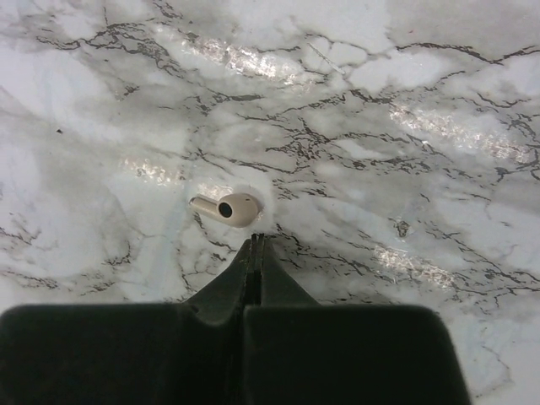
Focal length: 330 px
How much left-right adjustment before the fingers are lined up with the cream oval pod seen at [237, 210], in centimetres?
Approximately 1 cm to the left.
Along the approach direction, how far is the cream oval pod seen at [237, 210] past the fingertips, in centimetres?
About 1 cm.
